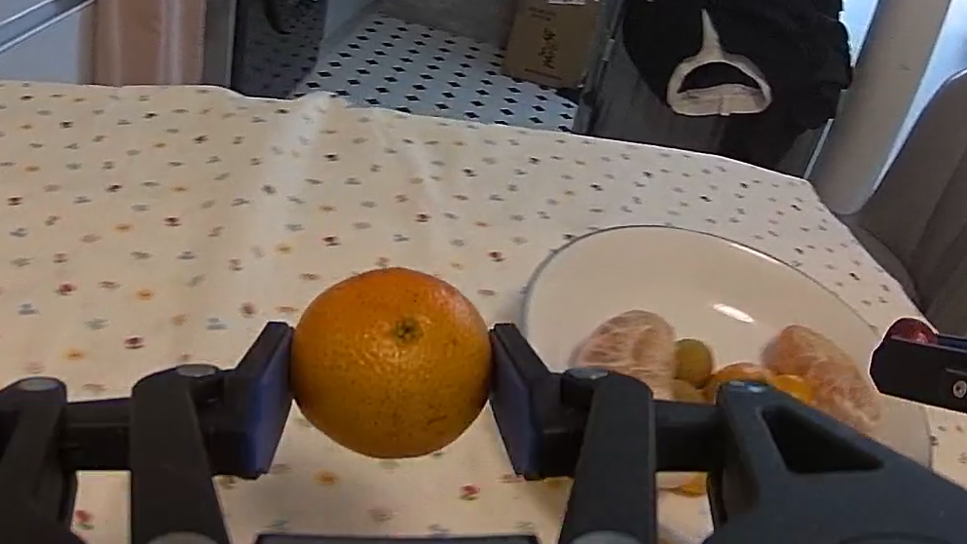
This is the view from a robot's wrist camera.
Measure the width of the small orange fruit near <389, 363> from the image. -> Roughly 1.5 in
What depth does the camera see the small orange fruit near <389, 363> at? -> Roughly 5.1 in
From where this photo was taken, how far away is the white plate? -> Roughly 13.9 in
Find the real distance, not the image one, between the small orange fruit near <389, 363> and the white plate near <724, 292>. -> Roughly 11.2 in
